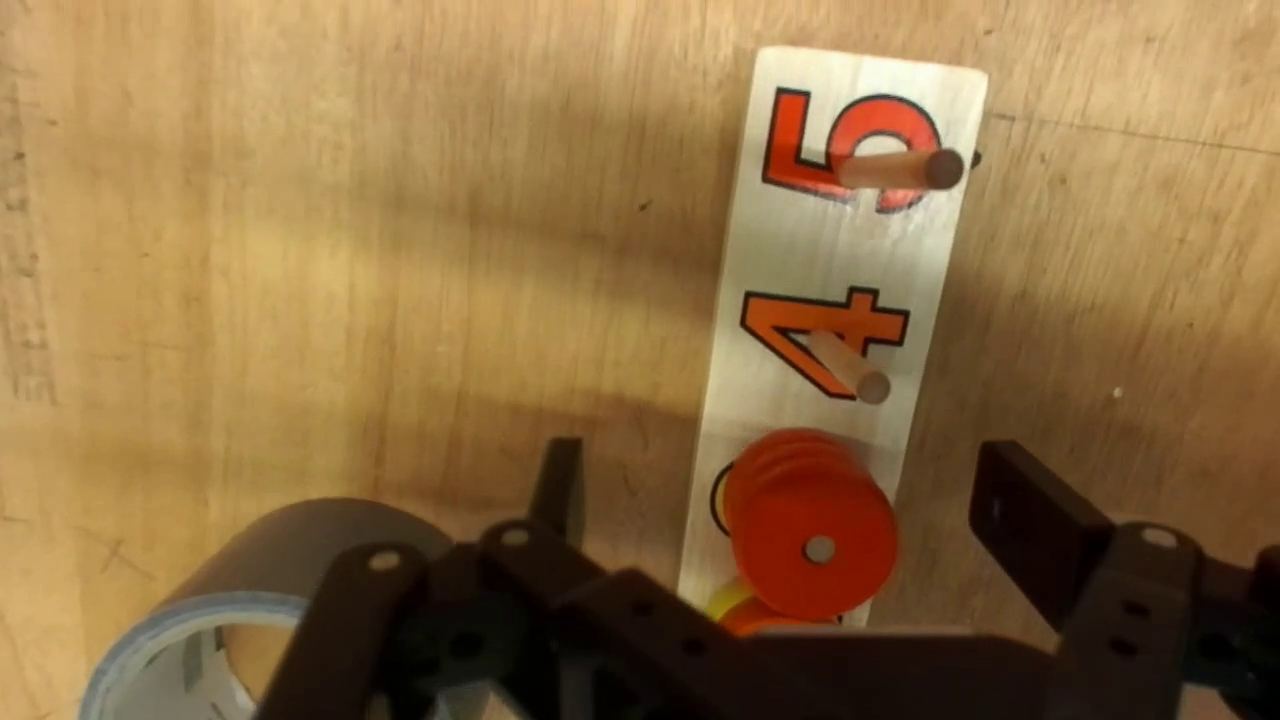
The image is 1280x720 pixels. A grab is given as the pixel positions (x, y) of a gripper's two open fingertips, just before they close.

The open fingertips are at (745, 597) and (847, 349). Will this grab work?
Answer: No

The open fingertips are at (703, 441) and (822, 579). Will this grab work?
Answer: Yes

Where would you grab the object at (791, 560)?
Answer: [[653, 497], [931, 483]]

